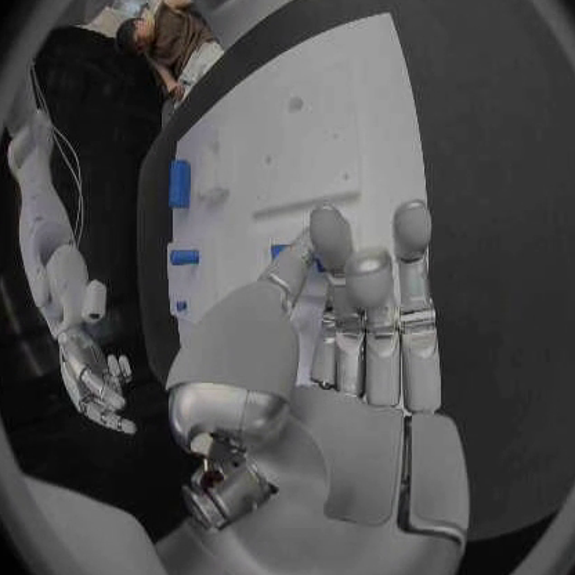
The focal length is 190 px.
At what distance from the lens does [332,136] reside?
0.13 meters

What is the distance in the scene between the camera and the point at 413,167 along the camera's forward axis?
0.11 metres

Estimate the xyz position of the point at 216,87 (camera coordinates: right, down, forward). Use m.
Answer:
(-0.130, -0.272, 0.238)

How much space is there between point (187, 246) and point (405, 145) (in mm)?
294

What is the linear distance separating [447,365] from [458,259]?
68 millimetres

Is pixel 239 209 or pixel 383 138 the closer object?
pixel 383 138

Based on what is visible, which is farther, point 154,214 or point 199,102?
point 154,214

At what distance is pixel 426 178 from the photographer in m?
0.11

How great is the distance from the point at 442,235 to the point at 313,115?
0.449ft

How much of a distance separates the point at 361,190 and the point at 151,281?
0.53 metres

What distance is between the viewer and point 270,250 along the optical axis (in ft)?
0.59

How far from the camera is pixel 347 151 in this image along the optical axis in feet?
0.42

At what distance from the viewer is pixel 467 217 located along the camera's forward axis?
0.09 m

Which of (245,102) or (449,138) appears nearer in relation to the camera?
(449,138)

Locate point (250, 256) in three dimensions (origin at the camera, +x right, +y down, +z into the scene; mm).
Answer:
(-40, -27, 199)

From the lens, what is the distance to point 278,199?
0.550 ft

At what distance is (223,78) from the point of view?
22.8 centimetres

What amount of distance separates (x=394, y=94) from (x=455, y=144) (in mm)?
59

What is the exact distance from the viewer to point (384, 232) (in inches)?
4.91

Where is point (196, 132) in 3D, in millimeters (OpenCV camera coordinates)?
(-159, -209, 256)

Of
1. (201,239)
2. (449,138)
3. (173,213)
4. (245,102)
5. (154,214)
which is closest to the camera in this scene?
(449,138)

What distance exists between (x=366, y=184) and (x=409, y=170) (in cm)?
3.5

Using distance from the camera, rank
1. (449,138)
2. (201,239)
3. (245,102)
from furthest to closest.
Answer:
(201,239) > (245,102) > (449,138)
